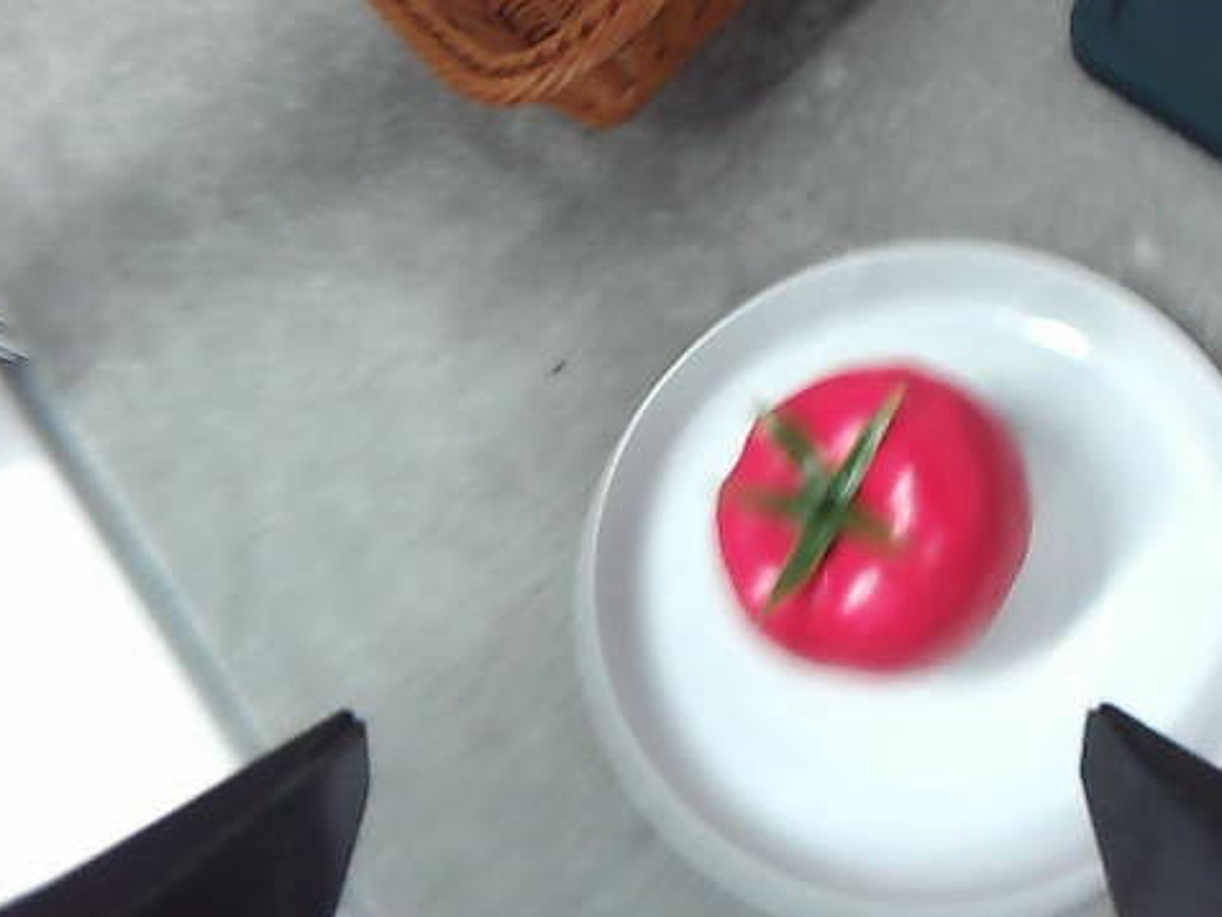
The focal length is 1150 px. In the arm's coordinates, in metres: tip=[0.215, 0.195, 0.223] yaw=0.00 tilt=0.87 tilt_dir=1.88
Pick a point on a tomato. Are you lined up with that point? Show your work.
Tomato: pixel (872, 503)
Going straight down, the gripper lands at: (980, 902)
Offset right in the picture ≈ -0.011 m
Offset up in the picture ≈ 0.086 m
Picture right, in the arm's axes = (cos(yaw), sin(yaw)) = (cos(0.00), sin(0.00)) = (1.000, 0.000)
Picture up, in the arm's axes = (-sin(yaw), cos(yaw)) = (0.000, 1.000)
Move = offset right × picture right + offset up × picture up = -0.011 × (1.000, 0.000) + 0.086 × (0.000, 1.000) = (-0.011, 0.086) m
New position = tip + move = (0.215, 0.195) + (-0.011, 0.086) = (0.204, 0.281) m
Length of the move = √((-0.011)² + 0.086²) = 0.087 m
Lined up (within 0.02 m)? 0.087 ≥ 0.02, so no
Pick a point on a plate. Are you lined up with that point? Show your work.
Plate: pixel (885, 810)
Going straight down, the gripper lands at: (980, 902)
Offset right in the picture ≈ -0.024 m
Offset up in the picture ≈ 0.024 m
Picture right, in the arm's axes = (cos(yaw), sin(yaw)) = (cos(0.00), sin(0.00)) = (1.000, 0.000)
Picture up, in the arm's axes = (-sin(yaw), cos(yaw)) = (0.000, 1.000)
Move = offset right × picture right + offset up × picture up = -0.024 × (1.000, 0.000) + 0.024 × (0.000, 1.000) = (-0.024, 0.024) m
New position = tip + move = (0.215, 0.195) + (-0.024, 0.024) = (0.191, 0.219) m
Length of the move = √((-0.024)² + 0.024²) = 0.034 m
Lined up (within 0.02 m)? 0.034 ≥ 0.02, so no
